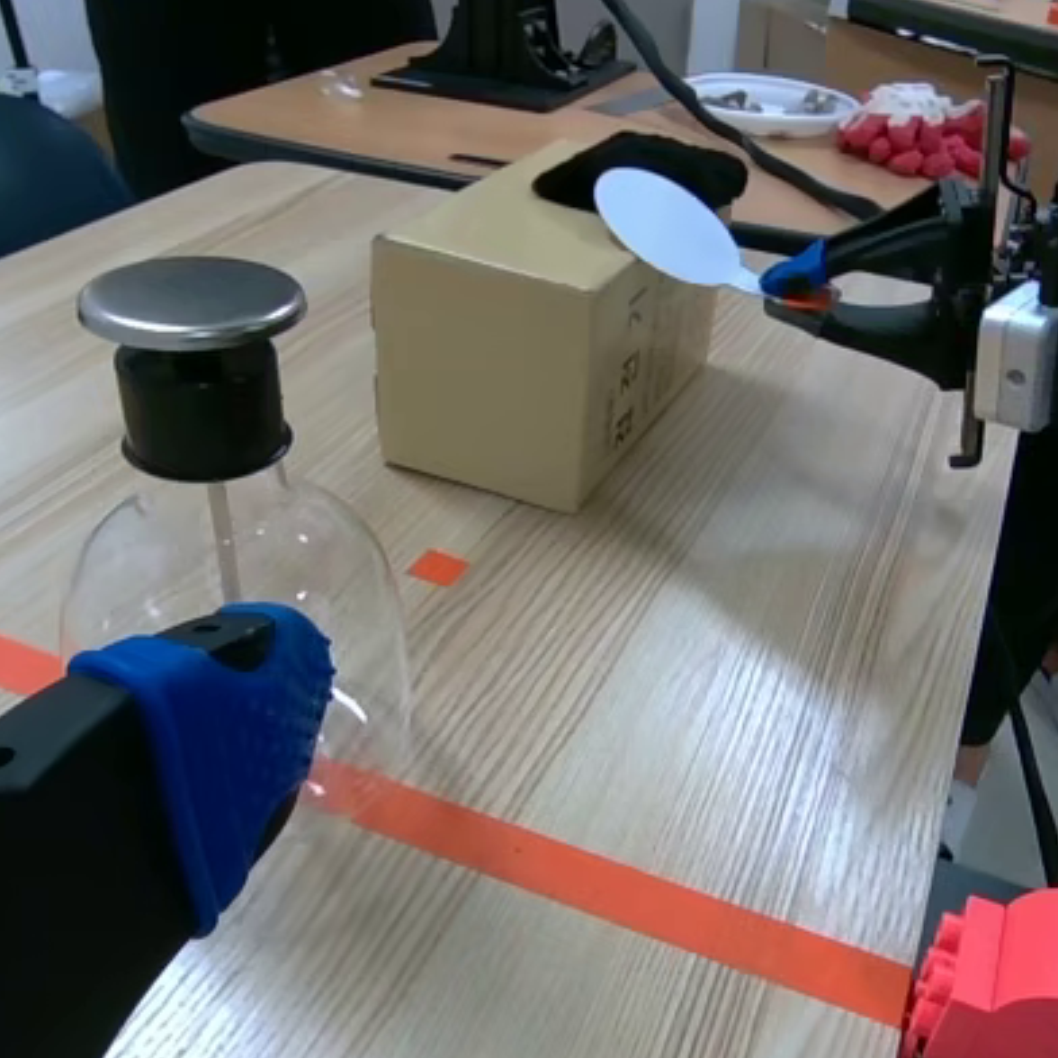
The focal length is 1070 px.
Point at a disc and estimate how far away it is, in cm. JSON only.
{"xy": [670, 225], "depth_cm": 44.0}
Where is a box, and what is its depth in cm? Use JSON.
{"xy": [533, 330], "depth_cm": 41.3}
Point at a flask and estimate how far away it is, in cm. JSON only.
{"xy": [236, 573], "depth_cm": 26.5}
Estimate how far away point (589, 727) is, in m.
0.358
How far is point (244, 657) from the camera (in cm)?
9.5
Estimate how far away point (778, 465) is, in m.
0.505
